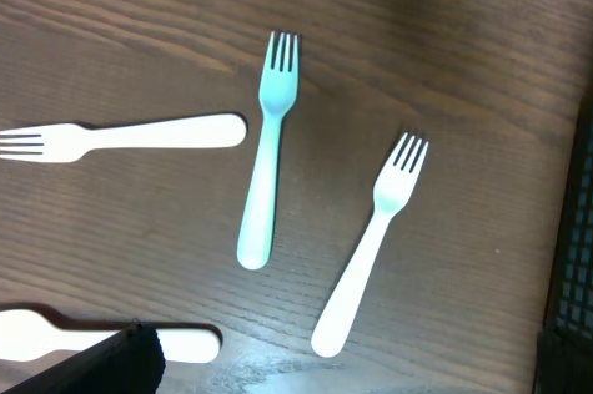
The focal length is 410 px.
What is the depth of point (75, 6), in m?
0.28
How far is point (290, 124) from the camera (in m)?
0.28
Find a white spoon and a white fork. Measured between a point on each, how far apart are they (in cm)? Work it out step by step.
White spoon: at (29, 334), depth ≈ 26.6 cm
White fork: at (371, 248), depth ≈ 28.1 cm
Difference in the image plane ≈ 23.5 cm
Depth difference = 28.1 − 26.6 = 1.5 cm
Total distance = √(difference in the image plane² + depth difference²) = √(23.5² + 1.5²) = 23.5 cm
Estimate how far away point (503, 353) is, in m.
0.28
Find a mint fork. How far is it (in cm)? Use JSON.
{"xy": [266, 153], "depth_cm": 27.8}
